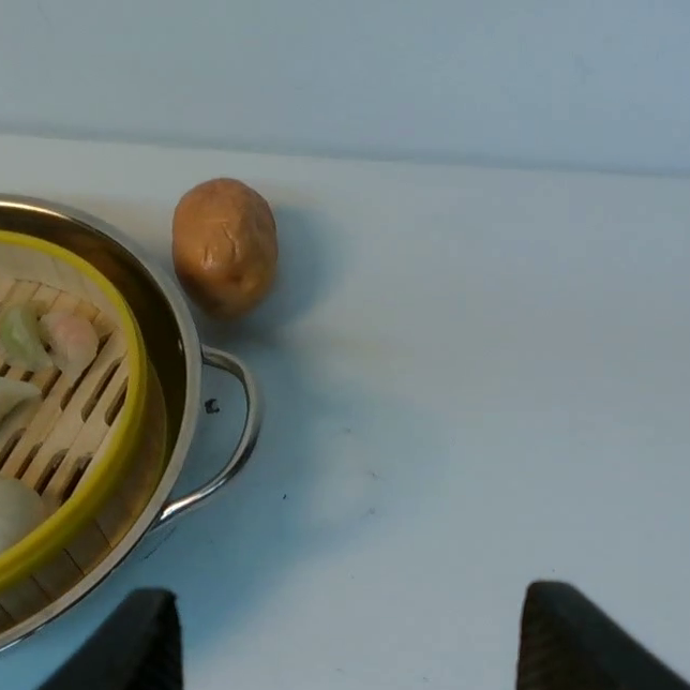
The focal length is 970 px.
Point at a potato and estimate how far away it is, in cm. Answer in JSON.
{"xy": [225, 221], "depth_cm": 54.4}
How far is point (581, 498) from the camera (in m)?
0.510
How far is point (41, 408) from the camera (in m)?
0.461
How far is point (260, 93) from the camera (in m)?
0.619
